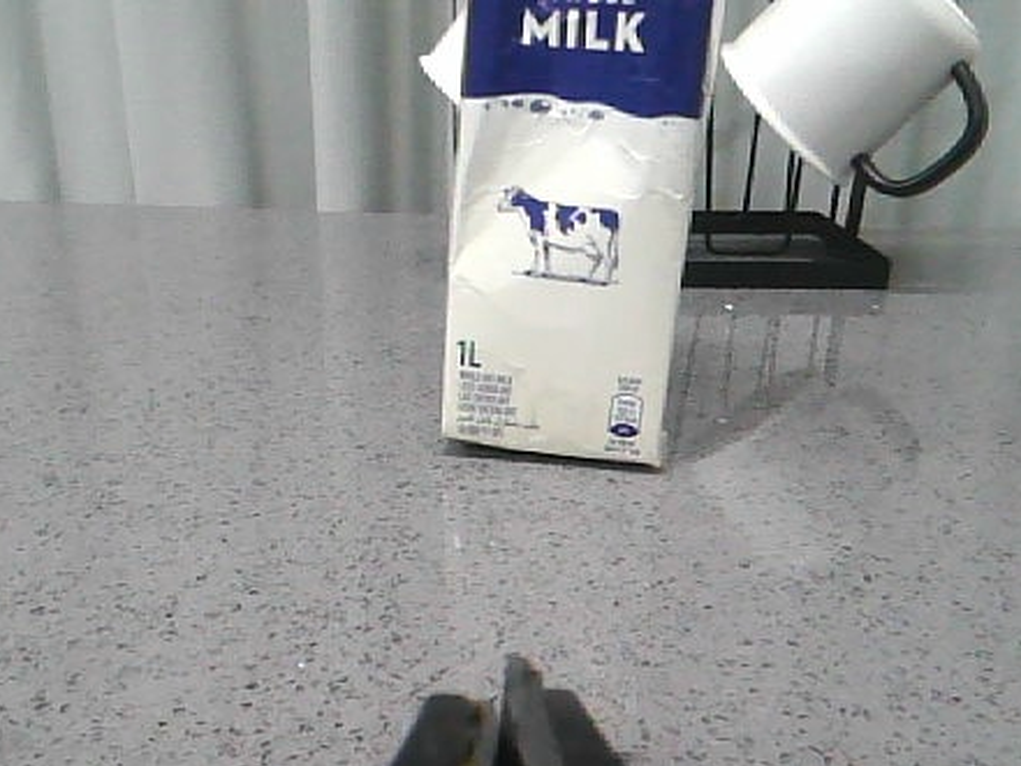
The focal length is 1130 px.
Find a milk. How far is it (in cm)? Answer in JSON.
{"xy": [582, 91], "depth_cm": 32.7}
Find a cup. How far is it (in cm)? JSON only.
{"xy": [834, 70], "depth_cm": 52.1}
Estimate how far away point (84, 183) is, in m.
0.754
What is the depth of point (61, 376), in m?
0.449
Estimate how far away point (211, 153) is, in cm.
73.6
